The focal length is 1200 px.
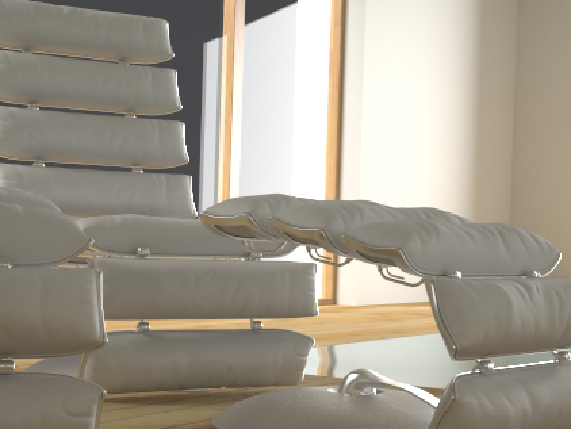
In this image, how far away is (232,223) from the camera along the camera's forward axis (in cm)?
215

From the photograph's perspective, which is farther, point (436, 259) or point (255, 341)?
point (255, 341)

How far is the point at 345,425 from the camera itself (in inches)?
81.7

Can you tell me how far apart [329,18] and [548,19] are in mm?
2277

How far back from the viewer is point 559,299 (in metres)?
2.09

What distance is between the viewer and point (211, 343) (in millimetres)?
2609

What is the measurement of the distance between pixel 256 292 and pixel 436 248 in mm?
709

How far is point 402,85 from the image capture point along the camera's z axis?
6.80 meters

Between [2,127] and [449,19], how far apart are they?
471 centimetres

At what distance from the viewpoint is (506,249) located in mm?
2181

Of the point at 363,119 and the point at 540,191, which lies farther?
the point at 540,191

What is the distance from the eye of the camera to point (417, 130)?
6.97 meters

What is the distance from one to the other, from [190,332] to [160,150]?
2.54 ft

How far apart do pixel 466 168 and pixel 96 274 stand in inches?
234

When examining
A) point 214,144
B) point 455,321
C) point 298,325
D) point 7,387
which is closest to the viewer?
point 7,387

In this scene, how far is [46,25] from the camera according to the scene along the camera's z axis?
3.19 m

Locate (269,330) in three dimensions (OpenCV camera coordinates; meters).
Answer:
(-0.04, 0.27, 2.72)

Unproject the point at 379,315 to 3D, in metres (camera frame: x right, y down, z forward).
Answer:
(0.44, 0.48, 5.63)

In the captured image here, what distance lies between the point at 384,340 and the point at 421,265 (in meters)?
2.34

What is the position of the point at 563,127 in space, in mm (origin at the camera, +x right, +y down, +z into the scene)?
(1843, -572, 7998)

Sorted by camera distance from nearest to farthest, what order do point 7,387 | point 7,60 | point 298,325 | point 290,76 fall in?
point 7,387 < point 7,60 < point 298,325 < point 290,76

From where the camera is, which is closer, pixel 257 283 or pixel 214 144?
pixel 257 283

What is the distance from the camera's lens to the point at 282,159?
19.8 ft
